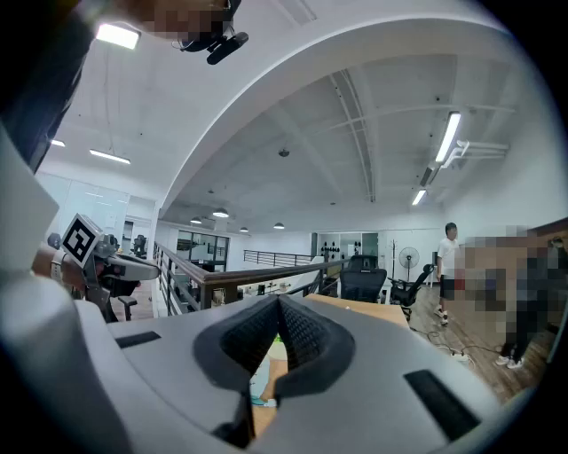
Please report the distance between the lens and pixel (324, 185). approx. 422.1 cm
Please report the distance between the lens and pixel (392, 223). approx. 423.3 cm
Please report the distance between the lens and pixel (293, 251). approx. 615.0 cm
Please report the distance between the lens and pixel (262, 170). approx. 361.7 cm
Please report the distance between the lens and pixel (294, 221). approx. 597.4 cm
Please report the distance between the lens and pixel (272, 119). approx. 207.1 cm
